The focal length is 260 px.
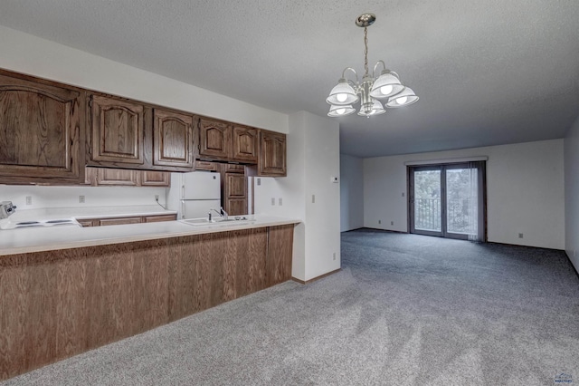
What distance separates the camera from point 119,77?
7.54 ft

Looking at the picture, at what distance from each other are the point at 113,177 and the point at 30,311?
3.08 metres

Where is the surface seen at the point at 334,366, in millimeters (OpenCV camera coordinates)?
(324, 1254, 1889)

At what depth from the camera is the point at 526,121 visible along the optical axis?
160 inches

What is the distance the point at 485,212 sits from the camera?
6.18 meters

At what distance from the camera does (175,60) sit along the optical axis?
2213mm

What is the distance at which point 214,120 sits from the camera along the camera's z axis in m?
2.99

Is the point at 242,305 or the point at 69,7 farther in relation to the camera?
the point at 242,305

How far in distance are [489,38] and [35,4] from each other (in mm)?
2955

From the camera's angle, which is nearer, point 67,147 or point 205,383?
point 205,383

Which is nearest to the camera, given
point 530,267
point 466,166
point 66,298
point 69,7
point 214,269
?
point 69,7

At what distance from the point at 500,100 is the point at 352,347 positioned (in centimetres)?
324

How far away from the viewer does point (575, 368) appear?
6.07 ft

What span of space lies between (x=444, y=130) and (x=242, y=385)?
4.76 metres

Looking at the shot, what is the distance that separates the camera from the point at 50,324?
1960mm

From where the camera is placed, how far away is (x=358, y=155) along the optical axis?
7.75 meters

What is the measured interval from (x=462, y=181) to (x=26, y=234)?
7.81m

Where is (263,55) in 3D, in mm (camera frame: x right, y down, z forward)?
(-209, -1109, 2111)

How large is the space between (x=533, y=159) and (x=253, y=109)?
241 inches

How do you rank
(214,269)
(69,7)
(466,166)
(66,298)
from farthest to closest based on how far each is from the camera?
(466,166) > (214,269) > (66,298) > (69,7)

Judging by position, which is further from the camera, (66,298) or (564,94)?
(564,94)

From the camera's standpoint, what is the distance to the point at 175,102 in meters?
2.64

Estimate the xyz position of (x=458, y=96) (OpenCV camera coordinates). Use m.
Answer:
(1.92, -1.10, 2.97)
